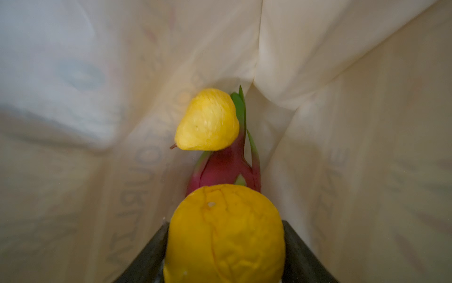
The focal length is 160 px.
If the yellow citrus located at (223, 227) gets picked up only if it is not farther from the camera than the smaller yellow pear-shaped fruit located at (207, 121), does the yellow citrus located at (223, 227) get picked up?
yes
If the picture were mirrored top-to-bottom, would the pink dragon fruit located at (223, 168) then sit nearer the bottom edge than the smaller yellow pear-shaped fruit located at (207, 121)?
no
